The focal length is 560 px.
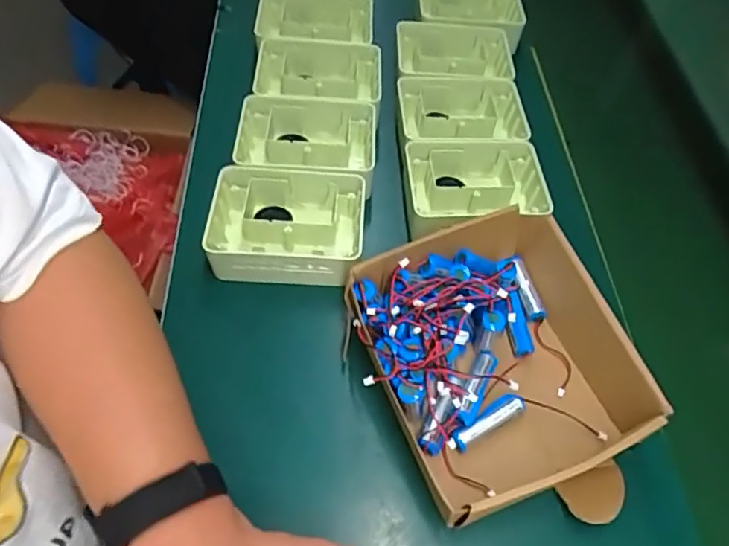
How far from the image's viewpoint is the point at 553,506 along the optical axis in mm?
426

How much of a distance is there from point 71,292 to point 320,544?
9.07 inches

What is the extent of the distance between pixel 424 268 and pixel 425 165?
0.504ft

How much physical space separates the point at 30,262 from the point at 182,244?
0.807 ft

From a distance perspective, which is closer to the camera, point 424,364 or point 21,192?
point 21,192

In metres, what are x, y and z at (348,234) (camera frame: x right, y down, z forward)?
(-0.016, -0.041, 0.591)

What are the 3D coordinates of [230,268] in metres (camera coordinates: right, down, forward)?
(-0.121, -0.004, 0.520)

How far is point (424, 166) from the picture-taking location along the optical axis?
59.3 centimetres

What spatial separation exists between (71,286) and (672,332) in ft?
3.107

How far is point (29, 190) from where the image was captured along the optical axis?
0.346m

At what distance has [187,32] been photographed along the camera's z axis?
1137mm

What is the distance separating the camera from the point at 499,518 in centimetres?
41.9

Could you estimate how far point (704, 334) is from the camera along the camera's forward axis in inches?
36.75

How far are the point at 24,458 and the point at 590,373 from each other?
16.73 inches

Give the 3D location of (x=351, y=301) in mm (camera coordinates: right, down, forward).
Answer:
(-10, 24, 470)

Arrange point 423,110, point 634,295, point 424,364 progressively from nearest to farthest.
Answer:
point 424,364
point 423,110
point 634,295

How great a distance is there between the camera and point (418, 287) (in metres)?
0.465

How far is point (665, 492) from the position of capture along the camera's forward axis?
0.447 meters

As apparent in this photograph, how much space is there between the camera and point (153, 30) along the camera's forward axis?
117.0cm

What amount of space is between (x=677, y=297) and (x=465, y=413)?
2.382 ft

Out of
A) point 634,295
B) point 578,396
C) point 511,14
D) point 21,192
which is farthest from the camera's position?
point 634,295

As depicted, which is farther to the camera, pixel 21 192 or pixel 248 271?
pixel 248 271

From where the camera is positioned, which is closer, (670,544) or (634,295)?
(670,544)
